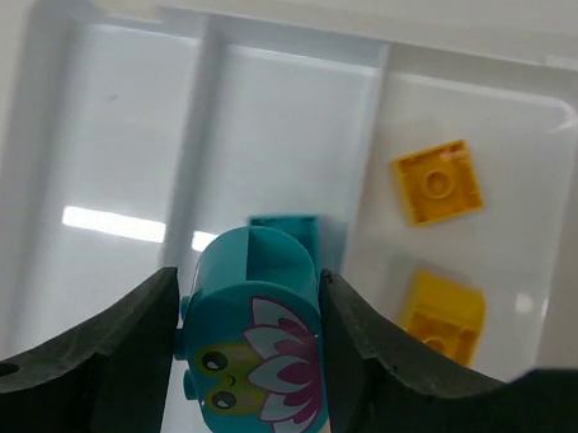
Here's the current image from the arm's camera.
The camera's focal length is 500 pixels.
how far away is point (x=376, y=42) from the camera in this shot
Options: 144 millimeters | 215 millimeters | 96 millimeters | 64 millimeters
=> 215 millimeters
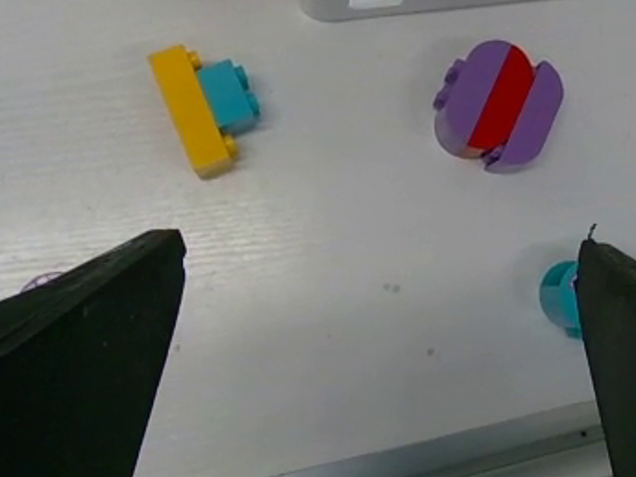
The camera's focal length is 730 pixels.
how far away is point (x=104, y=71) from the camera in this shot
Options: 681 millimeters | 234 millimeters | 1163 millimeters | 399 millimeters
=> 399 millimeters
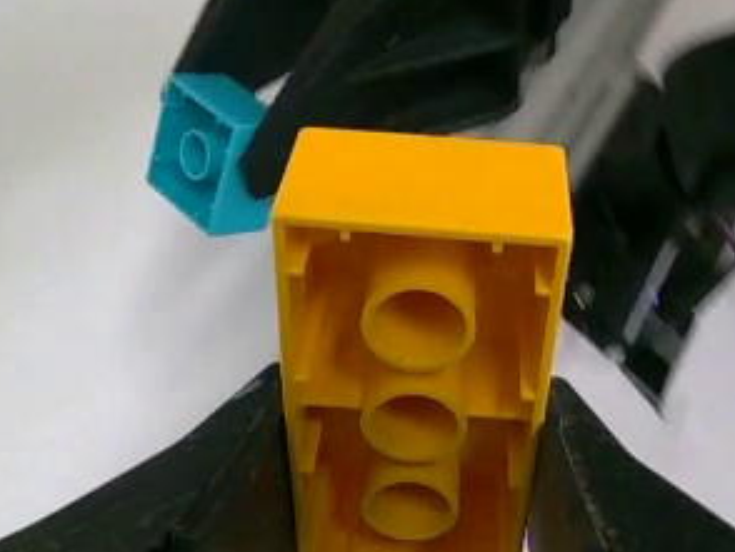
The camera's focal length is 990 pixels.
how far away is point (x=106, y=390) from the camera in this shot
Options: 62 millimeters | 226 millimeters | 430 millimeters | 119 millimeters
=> 430 millimeters
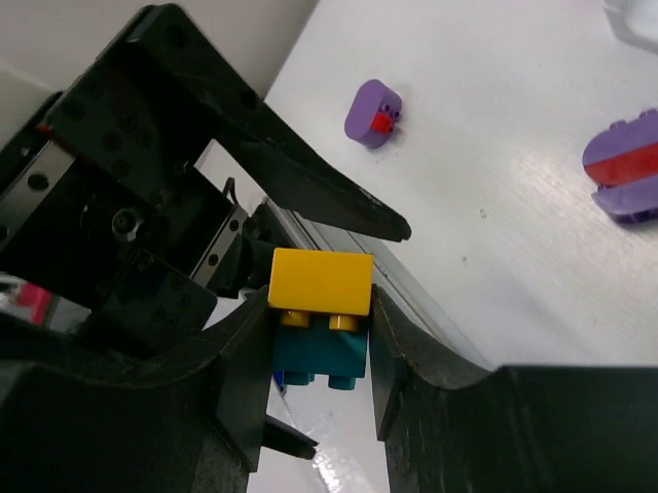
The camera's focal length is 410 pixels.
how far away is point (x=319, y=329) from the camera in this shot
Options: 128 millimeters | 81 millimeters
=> 128 millimeters
